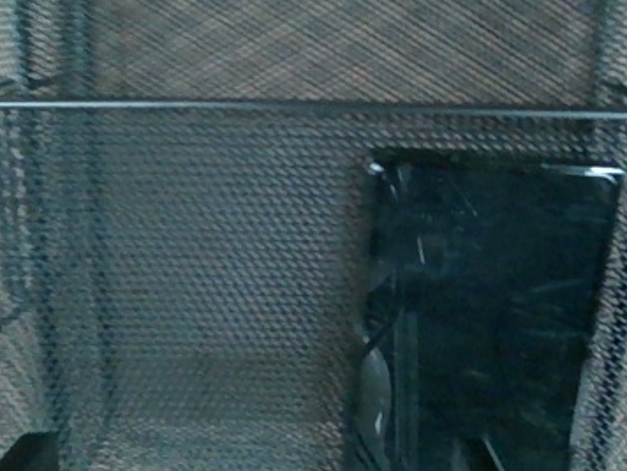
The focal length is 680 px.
Next, the distance between the surface at (546,34) and the long black phone @ (486,364). A rough figure will do.
17 centimeters

Is the surface at (236,78) further back in the scene than the long black phone @ (486,364)?
Yes

Which lies at a shorter distance from the camera: the surface at (604,367) or the surface at (404,452)?
The surface at (404,452)

Find which of the surface at (439,60) and the surface at (374,145) lies farther from the camera.
The surface at (439,60)

How far is the surface at (240,30) from me, looking through this camera? A rough figure will do.
31 centimeters

Tell me the distance from the viewpoint to the surface at (546,34). A rough figure will do.
31 centimeters

